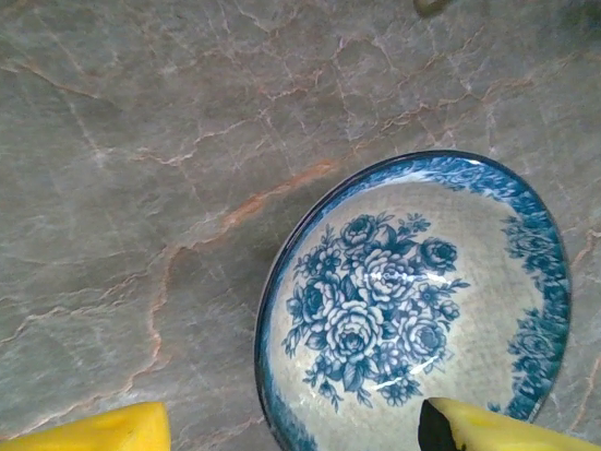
Tell me the sideways offset of the patterned bowl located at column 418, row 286 relative to the end effector. I need it in inches. 2.1 inches to the right.
In gripper-forward terms, how far away is the patterned bowl from the tips, in inches? 3.6 inches.
